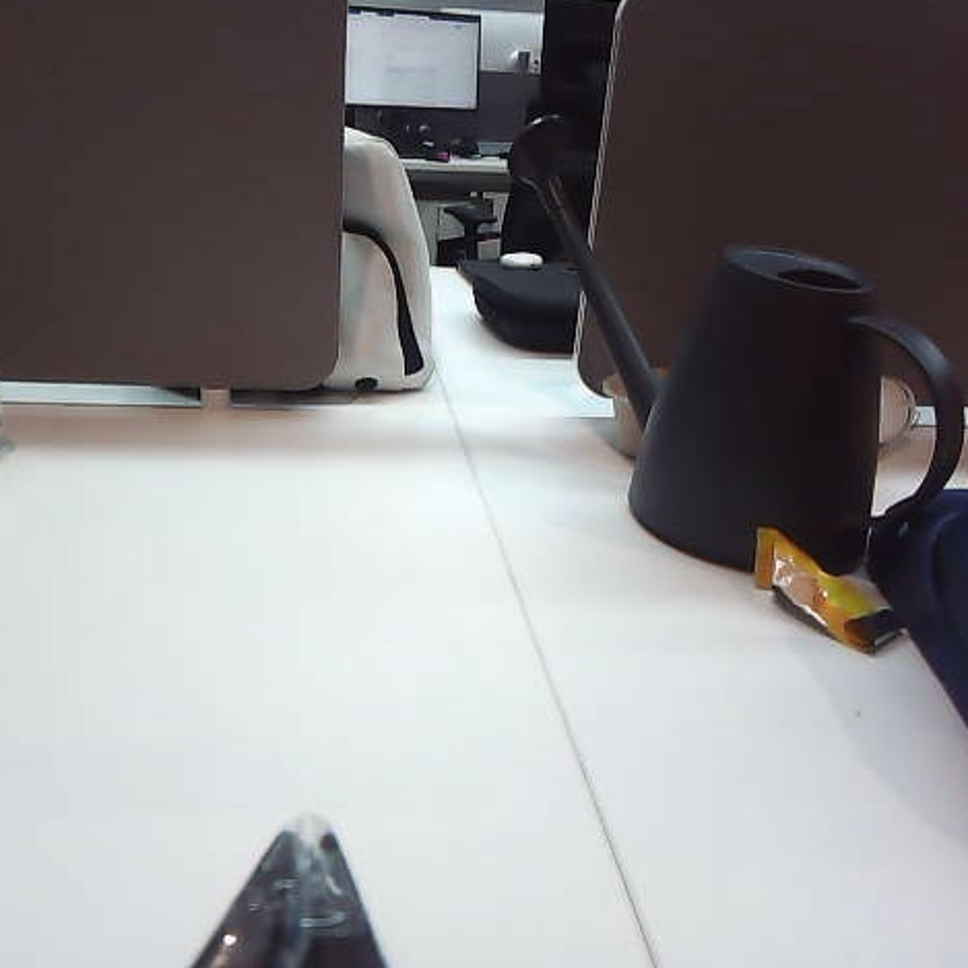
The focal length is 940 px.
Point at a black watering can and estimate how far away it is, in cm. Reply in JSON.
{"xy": [760, 422], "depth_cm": 52.6}
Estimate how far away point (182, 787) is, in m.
0.359
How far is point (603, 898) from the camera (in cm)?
31.8
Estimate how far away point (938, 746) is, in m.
0.403
